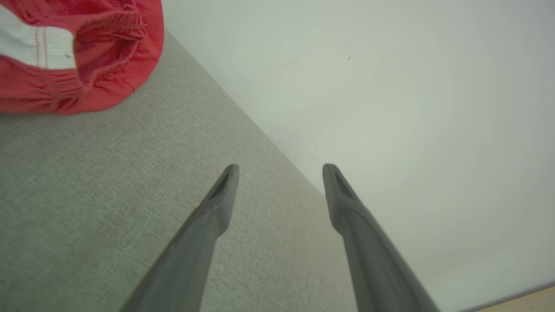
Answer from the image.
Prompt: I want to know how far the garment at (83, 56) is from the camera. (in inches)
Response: I'd estimate 6.1 inches.

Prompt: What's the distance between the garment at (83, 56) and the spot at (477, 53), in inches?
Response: ~30.2 inches

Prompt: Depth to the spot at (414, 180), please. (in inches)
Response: That's 27.4 inches.

